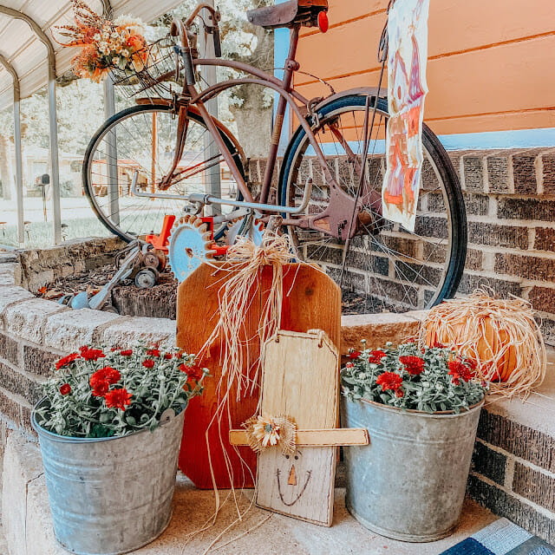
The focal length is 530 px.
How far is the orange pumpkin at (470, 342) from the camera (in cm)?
130.0
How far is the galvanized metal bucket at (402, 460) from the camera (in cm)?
107.4
